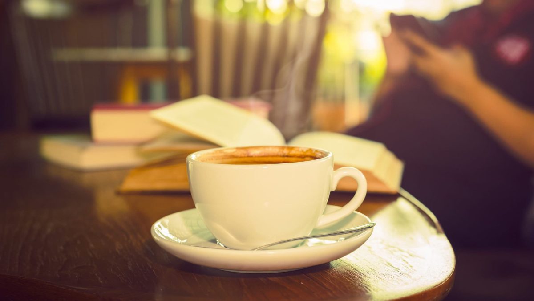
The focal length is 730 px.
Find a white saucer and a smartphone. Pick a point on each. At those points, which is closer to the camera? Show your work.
White saucer: at (218, 256), depth: about 47.1 cm
Smartphone: at (415, 26), depth: about 122.7 cm
Compare the depths: 47.1 < 122.7
Closer to the camera: white saucer
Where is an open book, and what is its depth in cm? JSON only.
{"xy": [266, 133], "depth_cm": 73.9}
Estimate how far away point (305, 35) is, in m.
1.451
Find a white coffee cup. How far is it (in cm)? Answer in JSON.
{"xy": [267, 192], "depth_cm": 49.4}
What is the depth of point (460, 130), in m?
1.137
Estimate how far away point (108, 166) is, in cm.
81.5
